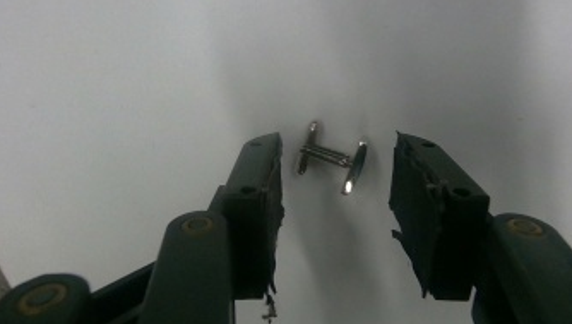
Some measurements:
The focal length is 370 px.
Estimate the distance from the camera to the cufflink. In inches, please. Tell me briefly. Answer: Depth: 5 in.
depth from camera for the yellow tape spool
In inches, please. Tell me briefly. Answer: I can't see the yellow tape spool here.
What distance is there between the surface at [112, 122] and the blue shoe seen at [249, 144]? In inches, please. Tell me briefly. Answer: The camera can't see the blue shoe from here.
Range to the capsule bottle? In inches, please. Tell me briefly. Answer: This photo doesn't show any capsule bottle.
